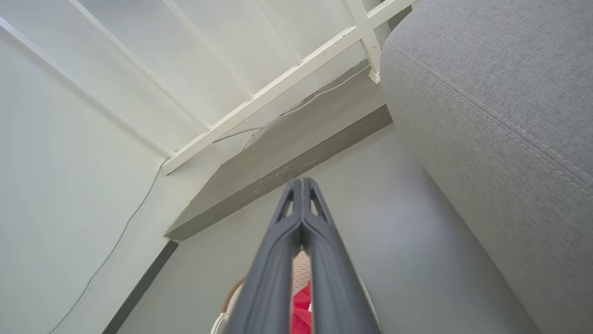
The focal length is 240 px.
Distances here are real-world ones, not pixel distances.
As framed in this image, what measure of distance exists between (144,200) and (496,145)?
101.4 cm

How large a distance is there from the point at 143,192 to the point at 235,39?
0.651 meters

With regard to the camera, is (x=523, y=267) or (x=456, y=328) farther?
(x=456, y=328)

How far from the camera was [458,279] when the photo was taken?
0.397 m

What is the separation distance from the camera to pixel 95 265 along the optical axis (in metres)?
0.805

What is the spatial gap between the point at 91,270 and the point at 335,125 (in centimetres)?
96.8

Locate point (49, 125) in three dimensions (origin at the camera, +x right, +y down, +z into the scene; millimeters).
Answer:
(-746, -126, 681)

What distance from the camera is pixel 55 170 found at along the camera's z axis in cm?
70.6

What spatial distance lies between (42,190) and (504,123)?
3.533 ft

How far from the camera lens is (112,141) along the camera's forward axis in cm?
79.1

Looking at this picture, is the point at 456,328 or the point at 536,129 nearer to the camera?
the point at 536,129

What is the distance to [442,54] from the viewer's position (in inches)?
10.80

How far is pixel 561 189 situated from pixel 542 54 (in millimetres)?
112

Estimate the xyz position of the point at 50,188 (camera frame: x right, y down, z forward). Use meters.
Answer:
(-0.763, 0.065, 0.701)

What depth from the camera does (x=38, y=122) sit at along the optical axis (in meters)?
0.663

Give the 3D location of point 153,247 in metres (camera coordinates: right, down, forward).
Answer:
(-0.563, 0.319, 0.929)

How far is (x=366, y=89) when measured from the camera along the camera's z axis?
0.772 meters

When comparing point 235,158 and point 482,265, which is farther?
point 235,158

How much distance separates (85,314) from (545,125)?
4.108ft

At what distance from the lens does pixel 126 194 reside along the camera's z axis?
2.755 ft

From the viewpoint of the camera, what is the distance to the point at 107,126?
2.550 ft

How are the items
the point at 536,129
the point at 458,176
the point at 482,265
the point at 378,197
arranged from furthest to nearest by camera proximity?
the point at 378,197 → the point at 482,265 → the point at 458,176 → the point at 536,129

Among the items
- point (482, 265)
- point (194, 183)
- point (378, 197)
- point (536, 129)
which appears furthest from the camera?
point (194, 183)
